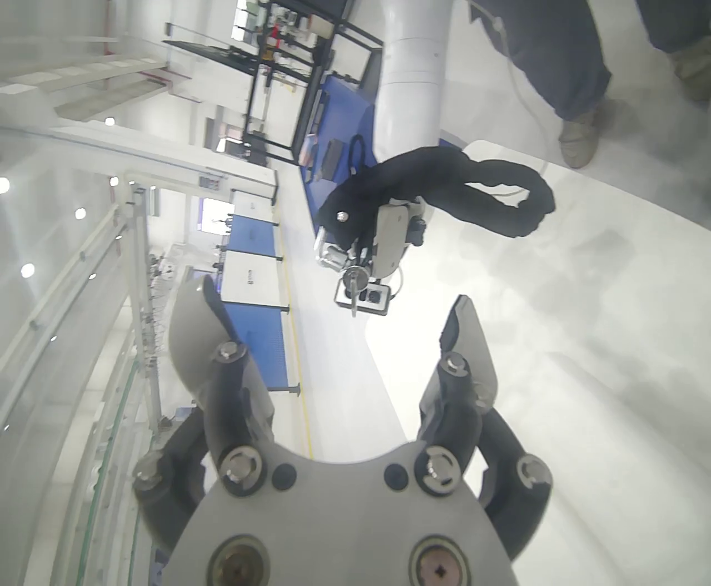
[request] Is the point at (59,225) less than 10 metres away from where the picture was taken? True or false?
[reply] true
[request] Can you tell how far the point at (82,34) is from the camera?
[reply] 4.10 metres
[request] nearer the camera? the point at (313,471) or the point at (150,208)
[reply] the point at (313,471)
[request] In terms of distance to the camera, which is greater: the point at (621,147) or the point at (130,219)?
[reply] the point at (130,219)
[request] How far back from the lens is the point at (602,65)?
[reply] 0.66 metres
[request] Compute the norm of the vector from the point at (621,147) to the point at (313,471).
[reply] 1.28 metres
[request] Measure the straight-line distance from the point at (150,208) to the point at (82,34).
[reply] 3.42 metres
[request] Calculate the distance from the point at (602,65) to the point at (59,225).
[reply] 7.32 metres
